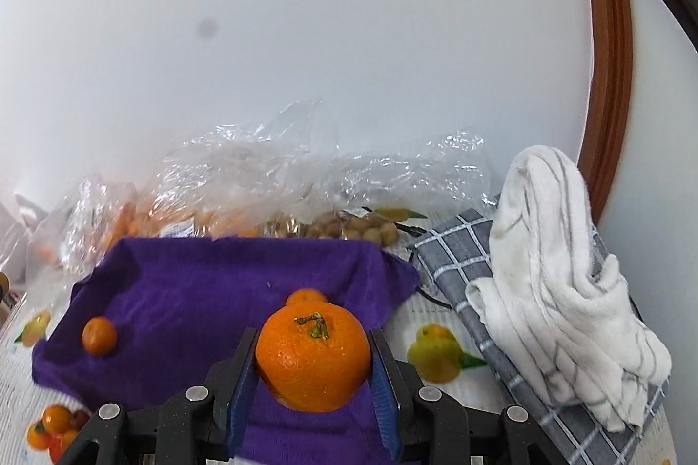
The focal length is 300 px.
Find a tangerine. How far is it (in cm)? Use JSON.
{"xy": [311, 347], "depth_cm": 9.2}
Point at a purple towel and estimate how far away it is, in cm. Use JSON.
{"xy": [181, 301], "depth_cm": 30.0}
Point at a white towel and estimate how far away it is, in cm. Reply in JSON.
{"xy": [566, 325], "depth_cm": 16.7}
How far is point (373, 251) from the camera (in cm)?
29.8
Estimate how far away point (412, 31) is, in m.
0.277
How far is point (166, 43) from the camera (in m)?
0.289
